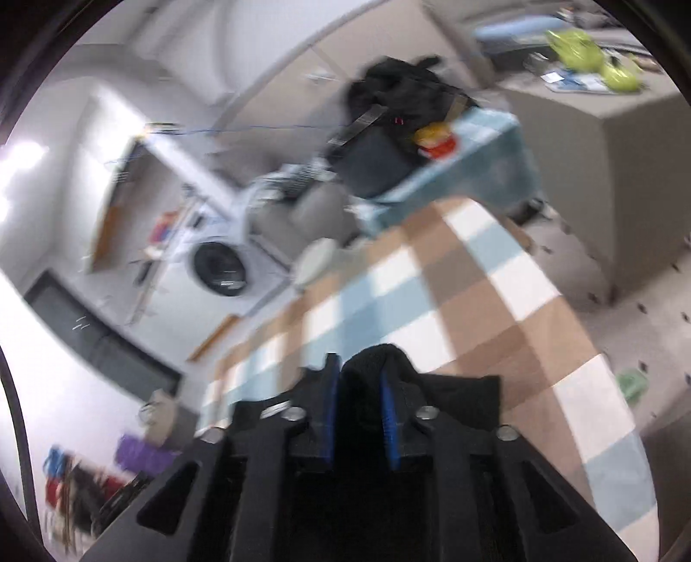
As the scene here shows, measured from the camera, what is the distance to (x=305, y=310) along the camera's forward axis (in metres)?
0.47

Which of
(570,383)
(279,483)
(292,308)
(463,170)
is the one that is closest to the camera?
(279,483)

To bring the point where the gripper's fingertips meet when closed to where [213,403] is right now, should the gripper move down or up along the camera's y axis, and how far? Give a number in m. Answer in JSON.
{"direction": "down", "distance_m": 0.197}

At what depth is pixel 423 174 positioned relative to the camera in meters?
0.69

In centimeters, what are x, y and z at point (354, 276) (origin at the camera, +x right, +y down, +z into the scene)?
(-0.4, -3.8, 42.6)

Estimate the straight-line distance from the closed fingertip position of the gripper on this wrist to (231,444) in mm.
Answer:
75

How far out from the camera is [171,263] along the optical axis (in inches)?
70.28

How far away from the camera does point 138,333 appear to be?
227.3 cm

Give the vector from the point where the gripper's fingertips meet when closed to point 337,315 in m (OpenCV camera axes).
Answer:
(-0.029, -0.013, 0.259)

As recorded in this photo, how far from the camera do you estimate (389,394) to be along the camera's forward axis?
0.09m

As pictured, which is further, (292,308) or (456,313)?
(292,308)

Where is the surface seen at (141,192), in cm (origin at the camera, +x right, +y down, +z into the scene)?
(-225.0, -111.8, 190.3)

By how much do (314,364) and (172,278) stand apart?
2.17 meters

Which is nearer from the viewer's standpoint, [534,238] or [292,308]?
[292,308]

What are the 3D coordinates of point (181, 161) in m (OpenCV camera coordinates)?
(-1.232, -0.972, 1.362)

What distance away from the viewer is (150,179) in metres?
1.85

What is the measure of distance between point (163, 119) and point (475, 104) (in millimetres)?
2202

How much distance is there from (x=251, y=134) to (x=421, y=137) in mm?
1773

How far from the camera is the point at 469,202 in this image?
0.34m

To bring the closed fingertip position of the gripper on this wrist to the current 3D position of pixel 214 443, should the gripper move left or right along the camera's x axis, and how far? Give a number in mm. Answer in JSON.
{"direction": "left", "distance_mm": 43}

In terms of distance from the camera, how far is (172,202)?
79.75 inches

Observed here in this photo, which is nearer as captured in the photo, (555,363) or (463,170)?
(555,363)

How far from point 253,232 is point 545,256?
1.49 metres

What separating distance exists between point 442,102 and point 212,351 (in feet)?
9.16

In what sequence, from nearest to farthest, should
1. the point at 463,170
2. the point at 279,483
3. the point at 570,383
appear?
the point at 279,483
the point at 570,383
the point at 463,170

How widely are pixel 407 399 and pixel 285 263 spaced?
185.8cm

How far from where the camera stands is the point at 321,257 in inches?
57.04
